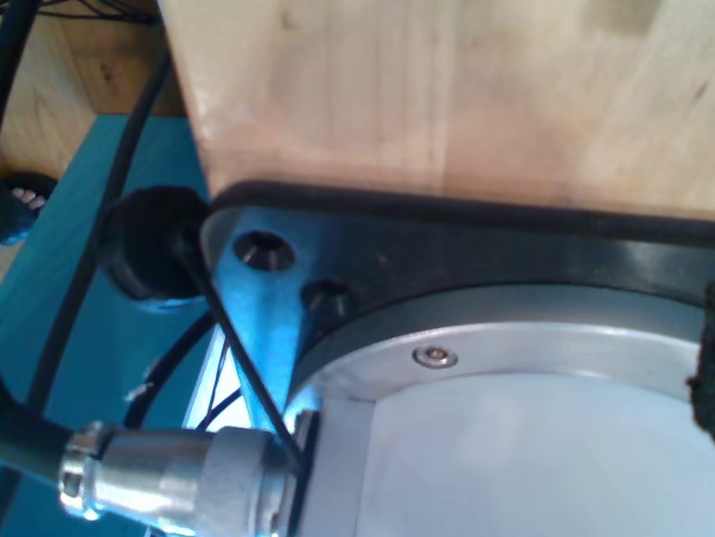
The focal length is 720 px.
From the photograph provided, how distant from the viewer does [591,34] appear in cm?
9.3

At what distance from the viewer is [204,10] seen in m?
0.099

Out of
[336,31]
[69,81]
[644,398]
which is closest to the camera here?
[336,31]

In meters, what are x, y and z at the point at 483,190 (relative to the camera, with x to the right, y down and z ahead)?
(0.020, -0.013, 0.118)

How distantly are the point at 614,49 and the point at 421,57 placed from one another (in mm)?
25

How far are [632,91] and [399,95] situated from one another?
0.032m

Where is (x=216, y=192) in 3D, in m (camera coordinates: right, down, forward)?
(-0.025, -0.013, 0.128)

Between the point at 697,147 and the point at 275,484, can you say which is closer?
the point at 697,147

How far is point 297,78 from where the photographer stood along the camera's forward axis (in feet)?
0.346

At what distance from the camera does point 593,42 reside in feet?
0.309

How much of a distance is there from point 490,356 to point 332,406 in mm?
36

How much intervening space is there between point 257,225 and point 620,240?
6.0 centimetres

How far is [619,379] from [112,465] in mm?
101

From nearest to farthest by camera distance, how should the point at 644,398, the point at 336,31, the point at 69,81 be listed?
the point at 336,31
the point at 644,398
the point at 69,81

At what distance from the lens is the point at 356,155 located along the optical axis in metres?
0.116

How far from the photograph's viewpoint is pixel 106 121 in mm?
1224

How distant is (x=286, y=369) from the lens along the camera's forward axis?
15.8cm

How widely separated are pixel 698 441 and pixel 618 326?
2.7 centimetres

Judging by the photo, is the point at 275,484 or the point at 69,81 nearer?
the point at 275,484

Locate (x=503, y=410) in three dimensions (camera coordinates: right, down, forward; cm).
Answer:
(2.6, 2.5, 12.8)

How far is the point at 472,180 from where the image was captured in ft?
0.382

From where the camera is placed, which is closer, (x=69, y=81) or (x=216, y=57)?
(x=216, y=57)

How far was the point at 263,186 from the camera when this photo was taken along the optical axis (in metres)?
0.124
